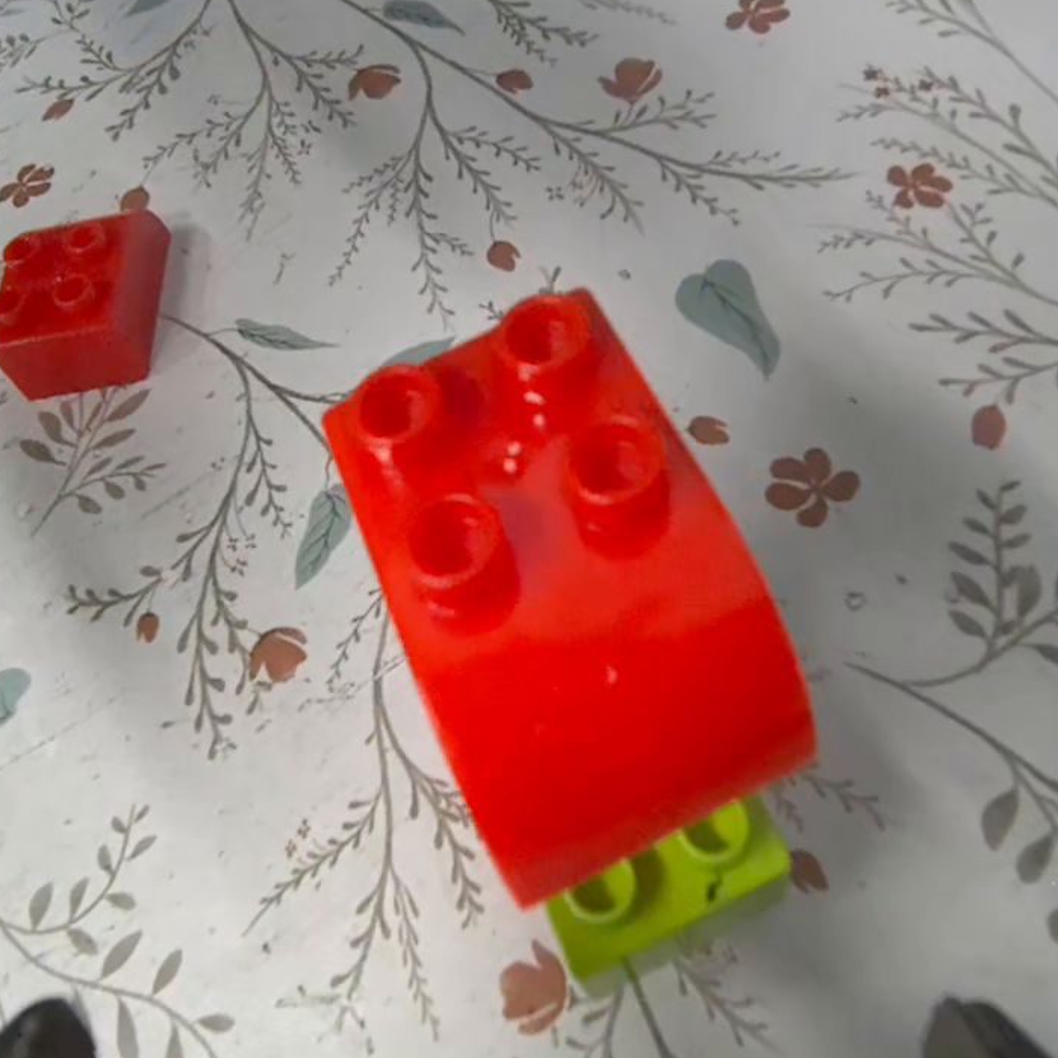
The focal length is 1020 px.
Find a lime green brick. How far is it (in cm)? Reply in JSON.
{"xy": [709, 868], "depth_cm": 12.9}
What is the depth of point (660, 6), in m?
0.29
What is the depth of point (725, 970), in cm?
15.9
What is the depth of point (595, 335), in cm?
10.2
